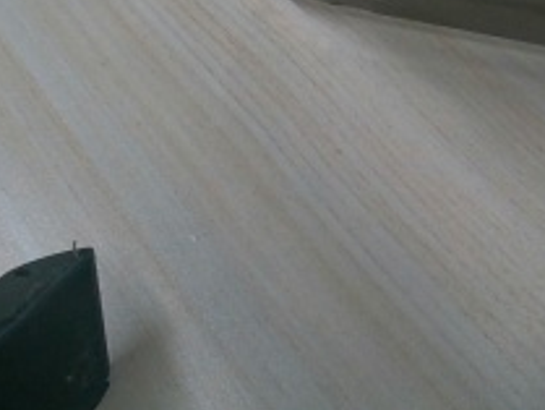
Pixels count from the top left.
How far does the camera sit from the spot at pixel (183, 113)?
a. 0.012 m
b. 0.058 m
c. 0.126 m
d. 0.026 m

c. 0.126 m

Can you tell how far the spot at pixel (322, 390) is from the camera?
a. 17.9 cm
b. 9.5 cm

b. 9.5 cm

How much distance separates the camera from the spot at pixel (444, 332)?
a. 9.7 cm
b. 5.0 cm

a. 9.7 cm

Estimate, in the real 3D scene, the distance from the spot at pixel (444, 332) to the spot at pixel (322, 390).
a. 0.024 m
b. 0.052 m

a. 0.024 m

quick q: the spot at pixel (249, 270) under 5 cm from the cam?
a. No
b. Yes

a. No

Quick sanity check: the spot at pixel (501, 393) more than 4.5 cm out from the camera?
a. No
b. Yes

b. Yes

